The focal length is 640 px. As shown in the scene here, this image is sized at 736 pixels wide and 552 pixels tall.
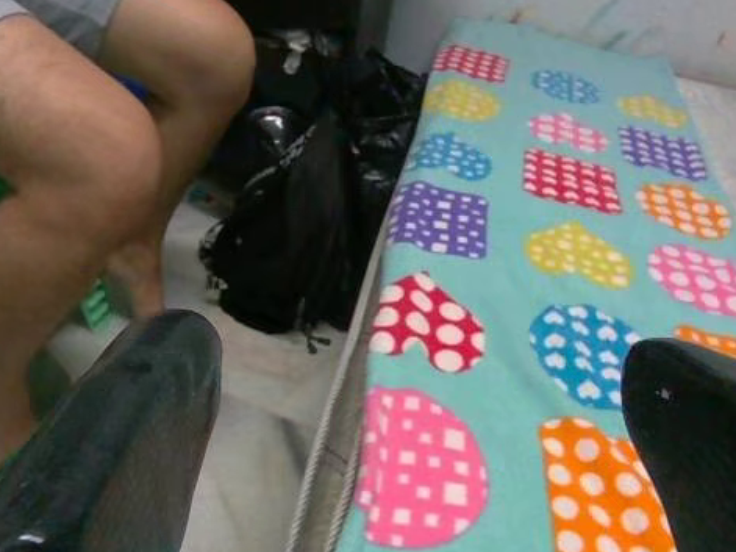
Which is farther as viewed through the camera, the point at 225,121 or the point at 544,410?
the point at 225,121

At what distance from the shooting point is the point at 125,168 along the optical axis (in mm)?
575

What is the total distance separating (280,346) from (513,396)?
2.085ft

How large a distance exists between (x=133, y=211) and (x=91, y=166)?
2.21 inches

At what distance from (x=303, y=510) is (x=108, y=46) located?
0.577 m

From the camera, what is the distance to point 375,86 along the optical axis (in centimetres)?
104.1

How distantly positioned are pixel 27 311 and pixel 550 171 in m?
0.667

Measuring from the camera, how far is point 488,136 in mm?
929

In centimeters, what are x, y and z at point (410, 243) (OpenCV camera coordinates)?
(4.7, -3.5, 69.7)

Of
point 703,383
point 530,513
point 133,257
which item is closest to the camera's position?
point 703,383

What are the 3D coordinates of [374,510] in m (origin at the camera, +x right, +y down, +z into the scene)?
(0.005, 0.167, 0.441)

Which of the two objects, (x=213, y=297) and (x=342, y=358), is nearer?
(x=342, y=358)

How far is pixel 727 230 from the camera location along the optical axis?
834 millimetres

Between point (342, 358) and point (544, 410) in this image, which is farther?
point (342, 358)

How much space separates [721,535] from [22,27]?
0.654 meters

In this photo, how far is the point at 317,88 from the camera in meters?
1.131

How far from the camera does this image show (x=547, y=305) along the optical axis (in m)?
0.650

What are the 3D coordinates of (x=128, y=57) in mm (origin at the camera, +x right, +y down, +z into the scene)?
(-279, -255, 761)

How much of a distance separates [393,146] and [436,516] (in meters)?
0.674

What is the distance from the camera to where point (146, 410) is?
7.1cm

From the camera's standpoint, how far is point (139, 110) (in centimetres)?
59.8

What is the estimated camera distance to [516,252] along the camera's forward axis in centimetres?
71.4

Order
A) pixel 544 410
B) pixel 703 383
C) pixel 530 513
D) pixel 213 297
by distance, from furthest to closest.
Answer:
pixel 213 297, pixel 544 410, pixel 530 513, pixel 703 383
